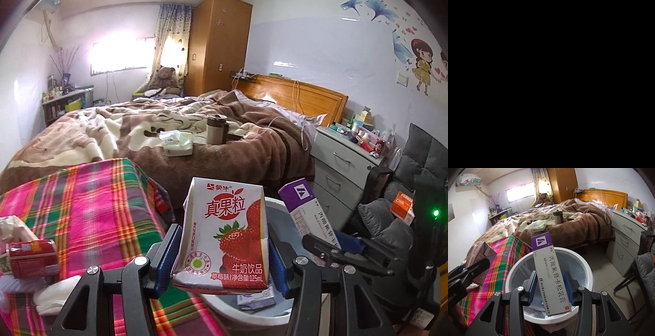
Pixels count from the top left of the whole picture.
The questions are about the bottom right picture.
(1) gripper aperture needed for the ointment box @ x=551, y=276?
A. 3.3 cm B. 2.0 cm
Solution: A. 3.3 cm
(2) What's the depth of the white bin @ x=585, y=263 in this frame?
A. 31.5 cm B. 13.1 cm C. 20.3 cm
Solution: C. 20.3 cm
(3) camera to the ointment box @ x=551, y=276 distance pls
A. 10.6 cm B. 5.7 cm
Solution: A. 10.6 cm
